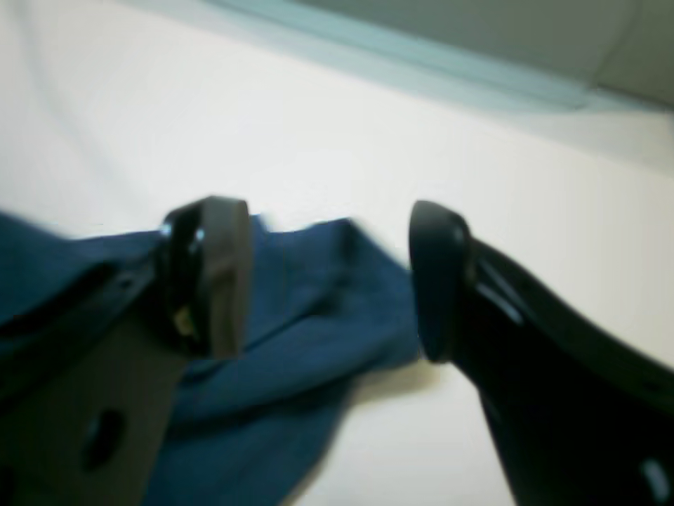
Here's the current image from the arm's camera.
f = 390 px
Q: Is the surface at (651, 240) nearer the camera than the surface at (263, 332), or is it the reverse?
A: The surface at (263, 332).
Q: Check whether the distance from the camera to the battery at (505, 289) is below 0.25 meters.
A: No battery visible.
Q: Can you see the table?
A: Yes.
Q: farther from camera: the surface at (251, 132) or the surface at (69, 204)?
A: The surface at (251, 132).
